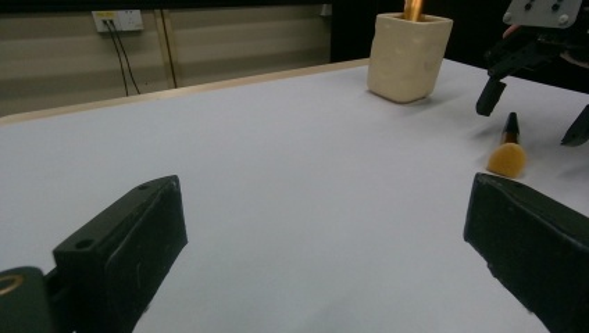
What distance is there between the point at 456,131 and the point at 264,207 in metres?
0.265

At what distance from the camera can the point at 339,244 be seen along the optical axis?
0.211 meters

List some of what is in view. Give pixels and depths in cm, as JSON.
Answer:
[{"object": "cup", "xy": [406, 58], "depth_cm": 39.4}]

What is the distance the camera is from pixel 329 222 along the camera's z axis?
23.0 centimetres

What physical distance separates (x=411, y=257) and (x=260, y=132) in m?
0.212

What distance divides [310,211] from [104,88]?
4.562ft

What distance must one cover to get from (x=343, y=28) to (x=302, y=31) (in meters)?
0.374

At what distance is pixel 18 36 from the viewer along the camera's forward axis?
1060 mm

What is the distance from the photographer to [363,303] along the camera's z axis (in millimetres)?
175

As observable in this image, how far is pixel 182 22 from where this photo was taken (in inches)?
52.95

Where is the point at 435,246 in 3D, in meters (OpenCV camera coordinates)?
(0.100, 0.057, 0.213)

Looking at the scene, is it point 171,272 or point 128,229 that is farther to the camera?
point 171,272

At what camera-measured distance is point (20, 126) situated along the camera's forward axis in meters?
0.341

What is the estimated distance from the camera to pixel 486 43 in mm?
842

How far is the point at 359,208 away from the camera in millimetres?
244

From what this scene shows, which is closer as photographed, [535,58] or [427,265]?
[427,265]

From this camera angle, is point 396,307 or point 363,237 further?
point 363,237

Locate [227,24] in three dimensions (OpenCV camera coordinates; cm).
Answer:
(-32.6, -68.7, 144.6)
